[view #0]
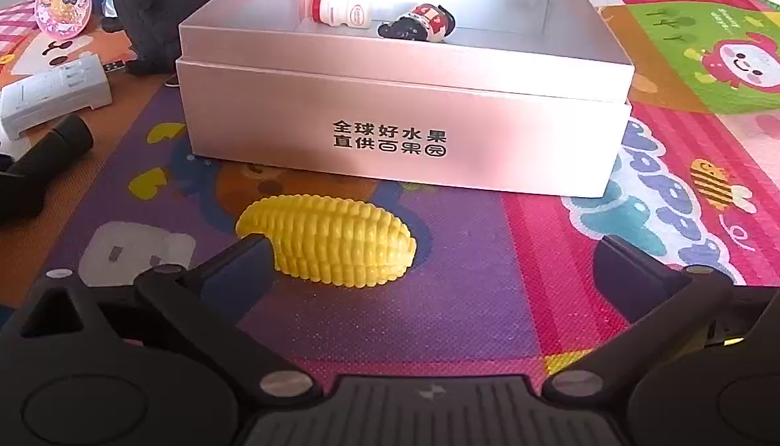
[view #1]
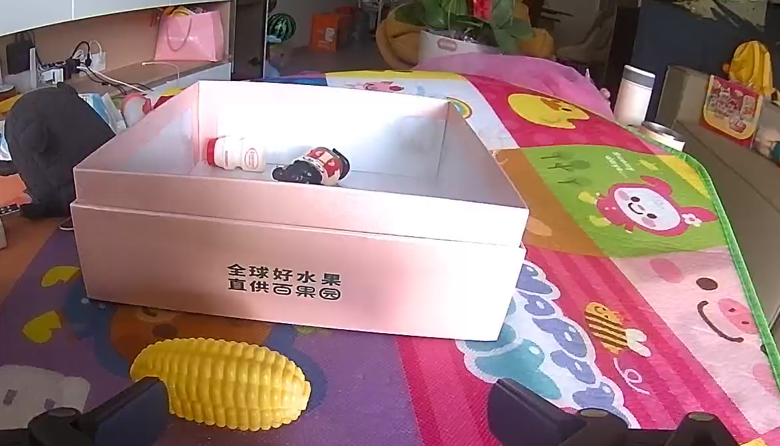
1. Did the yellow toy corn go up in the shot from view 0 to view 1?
no
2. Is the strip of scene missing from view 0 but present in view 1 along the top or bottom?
top
